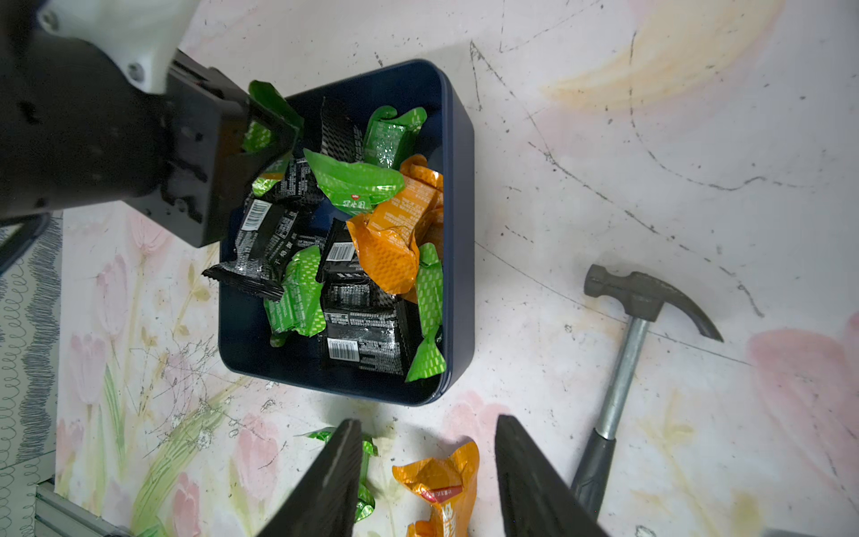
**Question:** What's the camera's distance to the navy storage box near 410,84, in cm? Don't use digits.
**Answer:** Nineteen centimetres

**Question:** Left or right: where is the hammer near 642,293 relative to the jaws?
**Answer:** Right

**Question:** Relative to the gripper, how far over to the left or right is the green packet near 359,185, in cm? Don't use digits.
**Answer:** Four centimetres to the left

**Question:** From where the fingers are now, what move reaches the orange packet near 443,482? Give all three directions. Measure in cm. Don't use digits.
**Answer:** One centimetre to the right / twelve centimetres down / five centimetres forward

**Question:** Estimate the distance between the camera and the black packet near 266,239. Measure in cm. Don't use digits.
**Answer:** Twenty-three centimetres

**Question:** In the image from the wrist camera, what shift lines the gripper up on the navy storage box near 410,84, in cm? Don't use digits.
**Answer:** One centimetre to the left / ten centimetres up

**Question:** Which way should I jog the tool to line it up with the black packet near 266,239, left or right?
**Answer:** Left

